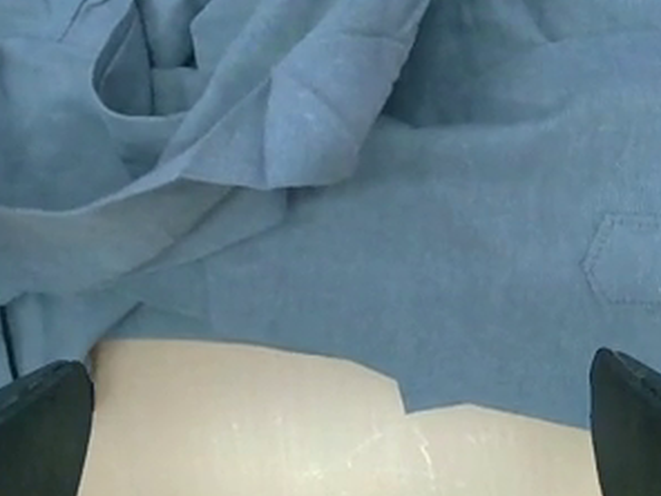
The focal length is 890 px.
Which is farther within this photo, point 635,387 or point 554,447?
point 554,447

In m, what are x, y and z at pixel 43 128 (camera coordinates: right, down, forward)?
(-0.112, -0.047, 0.352)

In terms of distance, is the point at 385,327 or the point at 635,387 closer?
the point at 635,387

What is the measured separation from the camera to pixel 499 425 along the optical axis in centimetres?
31.7

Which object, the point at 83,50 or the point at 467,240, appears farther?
the point at 83,50

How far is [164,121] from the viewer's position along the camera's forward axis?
0.316 meters

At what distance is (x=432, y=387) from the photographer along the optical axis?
0.310 meters

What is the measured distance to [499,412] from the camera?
12.48 inches

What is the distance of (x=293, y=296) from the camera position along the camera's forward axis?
1.046ft

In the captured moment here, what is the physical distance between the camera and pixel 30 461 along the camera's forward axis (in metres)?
0.124

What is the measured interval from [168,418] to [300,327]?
0.082 meters

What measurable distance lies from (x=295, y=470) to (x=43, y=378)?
8.91 inches

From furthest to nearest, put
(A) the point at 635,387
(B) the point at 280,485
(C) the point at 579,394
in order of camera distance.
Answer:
(B) the point at 280,485
(C) the point at 579,394
(A) the point at 635,387

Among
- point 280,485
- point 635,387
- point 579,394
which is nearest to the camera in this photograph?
point 635,387

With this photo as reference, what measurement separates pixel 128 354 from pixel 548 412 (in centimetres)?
17.5

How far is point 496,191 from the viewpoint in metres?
0.296

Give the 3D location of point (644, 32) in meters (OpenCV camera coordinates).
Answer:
(0.104, -0.071, 0.288)

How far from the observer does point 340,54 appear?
0.263 meters

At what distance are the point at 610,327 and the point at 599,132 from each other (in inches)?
2.53

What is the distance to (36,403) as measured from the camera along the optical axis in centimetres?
12.6

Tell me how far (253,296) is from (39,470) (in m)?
0.199

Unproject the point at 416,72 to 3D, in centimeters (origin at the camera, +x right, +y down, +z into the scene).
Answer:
(3.0, -6.1, 30.8)

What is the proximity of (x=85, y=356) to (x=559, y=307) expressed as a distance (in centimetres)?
19.7
